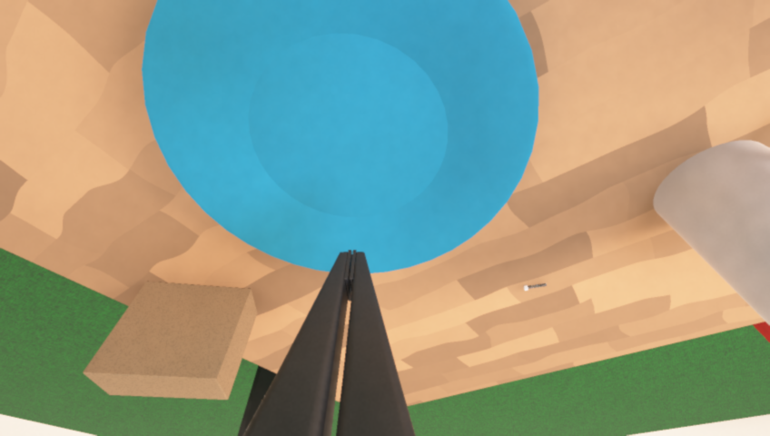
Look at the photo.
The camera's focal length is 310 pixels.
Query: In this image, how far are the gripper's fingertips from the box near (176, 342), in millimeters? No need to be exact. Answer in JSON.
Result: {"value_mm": 217}
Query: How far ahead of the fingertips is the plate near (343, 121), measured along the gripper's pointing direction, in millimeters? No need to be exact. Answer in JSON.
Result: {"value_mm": 92}
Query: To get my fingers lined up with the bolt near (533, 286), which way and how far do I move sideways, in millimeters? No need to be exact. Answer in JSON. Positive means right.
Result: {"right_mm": 150}
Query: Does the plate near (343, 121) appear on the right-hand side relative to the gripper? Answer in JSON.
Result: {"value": false}
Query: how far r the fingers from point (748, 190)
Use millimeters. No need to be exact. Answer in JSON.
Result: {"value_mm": 223}
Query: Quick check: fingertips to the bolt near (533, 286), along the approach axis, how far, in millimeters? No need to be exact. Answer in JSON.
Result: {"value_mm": 96}
